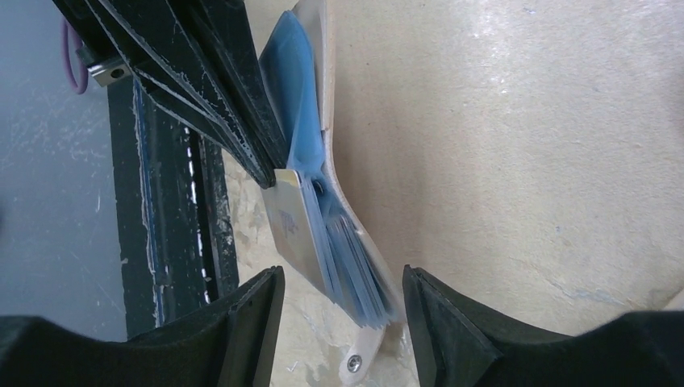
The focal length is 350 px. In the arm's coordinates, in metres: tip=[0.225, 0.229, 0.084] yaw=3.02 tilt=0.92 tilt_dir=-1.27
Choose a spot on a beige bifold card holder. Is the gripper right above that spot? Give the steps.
Beige bifold card holder: at (323, 242)
Going straight down, the gripper lands at: (342, 283)
Error right in the image ≈ -0.002 m
Error up in the image ≈ 0.018 m
Image right, in the arm's axes = (cos(yaw), sin(yaw)) = (cos(3.02), sin(3.02)) = (-0.993, 0.121)
Image up, in the arm's axes = (-sin(yaw), cos(yaw)) = (-0.121, -0.993)
Move = error right · image right + error up · image up = -0.002 · (-0.993, 0.121) + 0.018 · (-0.121, -0.993) = (0.000, -0.018) m
New position = tip + move = (0.225, 0.229) + (0.000, -0.018) = (0.225, 0.211) m
Length of the move = √(0.000² + (-0.018)²) = 0.018 m
Lined up (within 0.02 m)? 0.018 < 0.02, so yes
